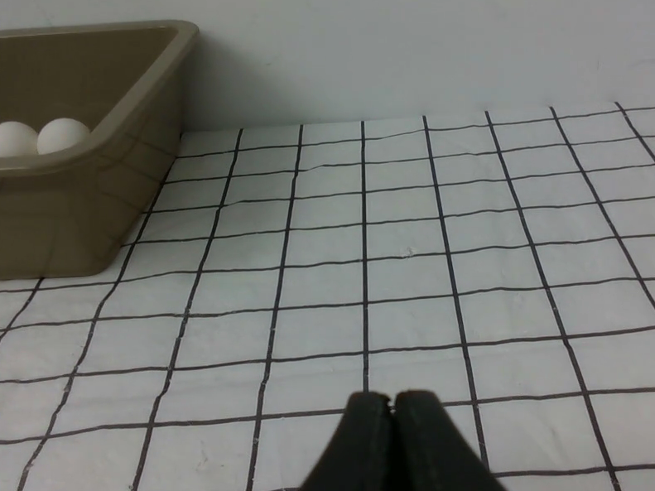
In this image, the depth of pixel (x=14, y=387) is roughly 38 cm.
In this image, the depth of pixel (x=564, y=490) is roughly 29 cm.
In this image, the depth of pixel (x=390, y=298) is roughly 40 cm.
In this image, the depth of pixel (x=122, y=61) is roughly 55 cm.
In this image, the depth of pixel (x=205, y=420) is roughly 34 cm.
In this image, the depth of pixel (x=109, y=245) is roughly 45 cm.
